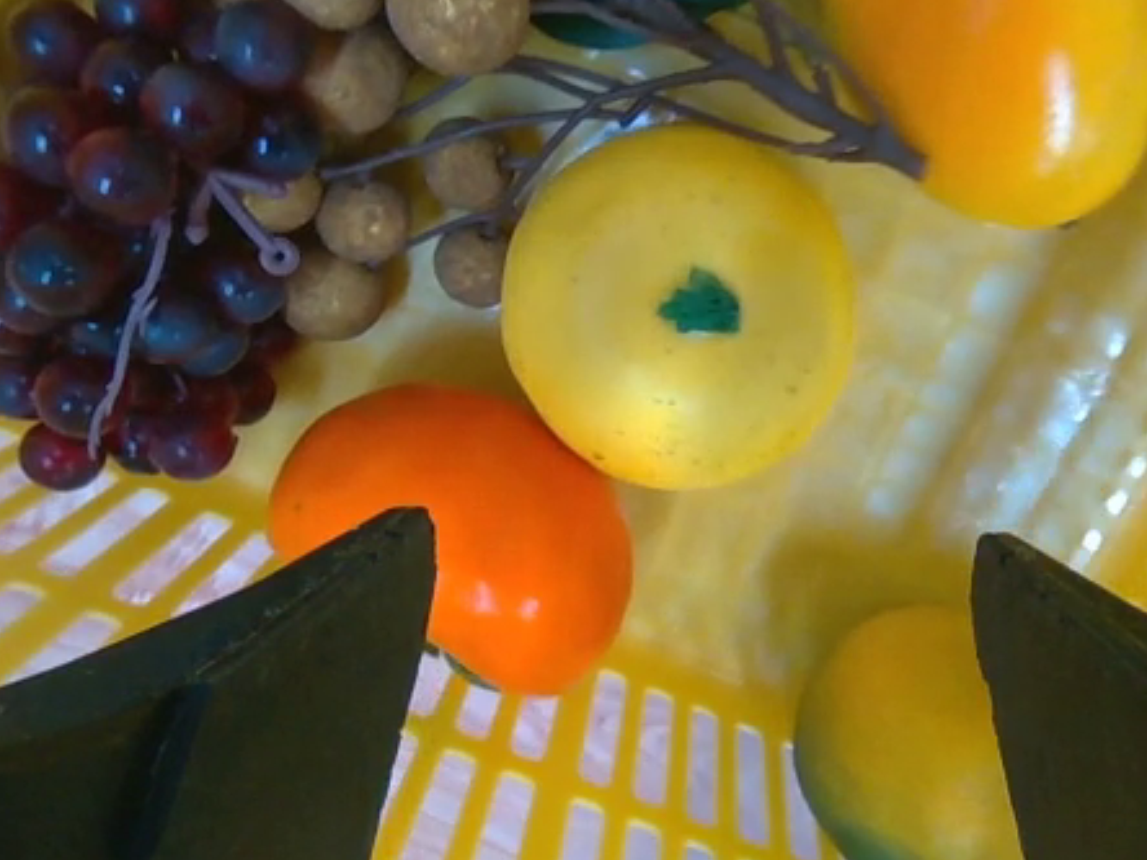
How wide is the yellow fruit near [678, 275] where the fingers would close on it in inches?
2.9in.
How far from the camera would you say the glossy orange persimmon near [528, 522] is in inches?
8.6in.
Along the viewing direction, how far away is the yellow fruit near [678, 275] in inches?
7.7in.
